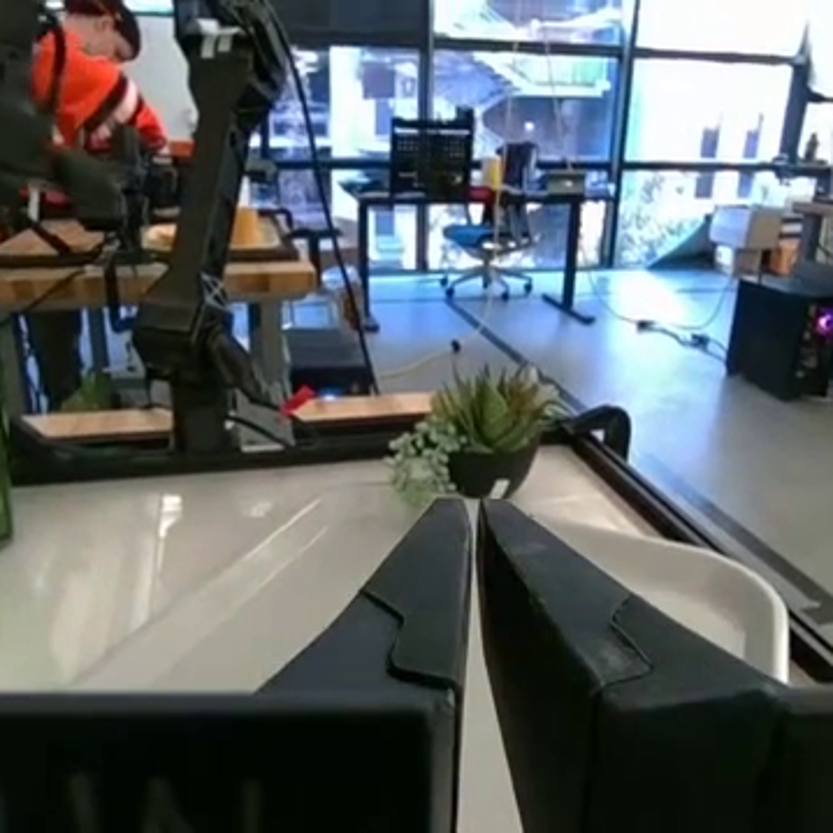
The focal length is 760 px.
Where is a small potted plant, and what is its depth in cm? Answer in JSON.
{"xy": [467, 451], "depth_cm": 61.2}
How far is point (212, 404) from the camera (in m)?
0.698
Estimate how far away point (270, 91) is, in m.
0.698
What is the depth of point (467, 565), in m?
0.083
